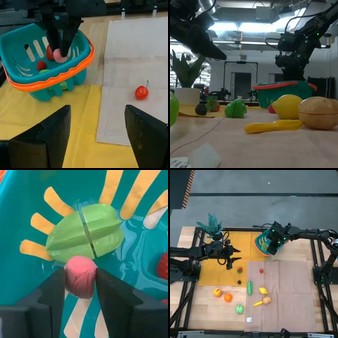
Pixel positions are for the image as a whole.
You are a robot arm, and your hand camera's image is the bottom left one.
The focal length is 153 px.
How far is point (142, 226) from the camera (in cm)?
16.5
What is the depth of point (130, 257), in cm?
16.6
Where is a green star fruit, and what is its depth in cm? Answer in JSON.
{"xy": [85, 239], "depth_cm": 14.0}
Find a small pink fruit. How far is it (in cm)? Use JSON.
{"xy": [80, 275], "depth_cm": 10.2}
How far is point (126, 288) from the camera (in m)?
0.07
